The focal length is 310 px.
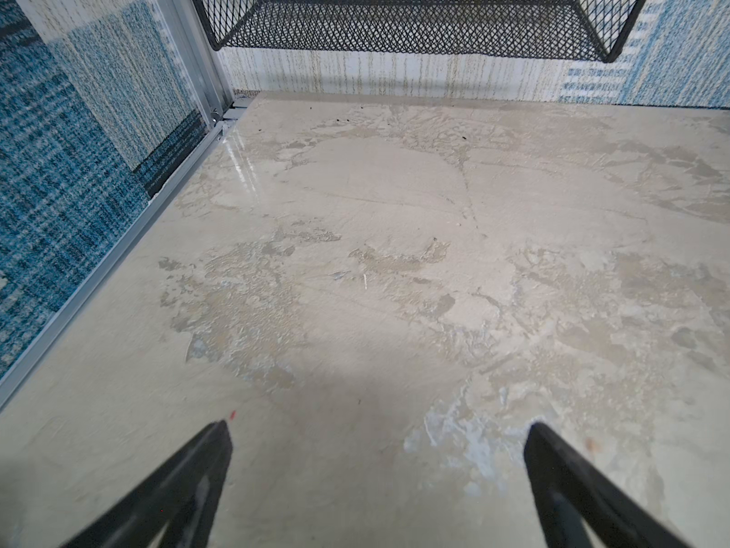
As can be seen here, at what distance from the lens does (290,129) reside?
34.3cm

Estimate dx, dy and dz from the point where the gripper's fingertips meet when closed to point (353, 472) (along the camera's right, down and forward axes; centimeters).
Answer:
(-0.9, 4.1, 5.6)

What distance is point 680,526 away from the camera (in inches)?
5.10

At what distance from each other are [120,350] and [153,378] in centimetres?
3.3

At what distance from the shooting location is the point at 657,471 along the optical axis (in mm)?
141

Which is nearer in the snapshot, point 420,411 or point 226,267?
point 420,411

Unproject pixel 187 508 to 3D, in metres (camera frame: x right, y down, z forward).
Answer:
(-0.045, 0.056, 0.083)

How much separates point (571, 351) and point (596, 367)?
14 millimetres

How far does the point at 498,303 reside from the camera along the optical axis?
0.198 m

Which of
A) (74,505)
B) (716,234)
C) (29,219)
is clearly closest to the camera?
(74,505)

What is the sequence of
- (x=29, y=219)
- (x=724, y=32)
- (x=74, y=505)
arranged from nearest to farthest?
(x=74, y=505), (x=29, y=219), (x=724, y=32)

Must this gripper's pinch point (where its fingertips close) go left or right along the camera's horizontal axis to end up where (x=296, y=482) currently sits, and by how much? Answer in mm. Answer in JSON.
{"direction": "left", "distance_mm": 36}

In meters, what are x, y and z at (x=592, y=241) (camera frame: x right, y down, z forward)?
(0.172, -0.023, 0.222)

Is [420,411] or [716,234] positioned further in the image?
[716,234]

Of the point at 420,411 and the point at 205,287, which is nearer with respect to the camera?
the point at 420,411

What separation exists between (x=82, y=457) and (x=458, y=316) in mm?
215

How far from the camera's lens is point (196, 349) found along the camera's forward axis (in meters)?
0.196

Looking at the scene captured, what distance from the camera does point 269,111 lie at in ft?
1.216

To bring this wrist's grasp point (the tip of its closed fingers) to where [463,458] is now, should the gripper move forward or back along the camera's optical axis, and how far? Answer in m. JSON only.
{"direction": "forward", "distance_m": 0.055}

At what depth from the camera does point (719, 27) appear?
29.0 centimetres

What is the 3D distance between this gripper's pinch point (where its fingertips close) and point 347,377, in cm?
8.4

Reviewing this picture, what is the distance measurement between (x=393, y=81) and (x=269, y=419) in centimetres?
37.0

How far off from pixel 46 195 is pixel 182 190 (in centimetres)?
9.5

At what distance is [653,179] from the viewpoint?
258 mm

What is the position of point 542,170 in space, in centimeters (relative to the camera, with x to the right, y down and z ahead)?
(16.5, -9.0, 27.5)

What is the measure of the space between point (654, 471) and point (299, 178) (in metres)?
0.301

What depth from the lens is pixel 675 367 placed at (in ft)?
0.547
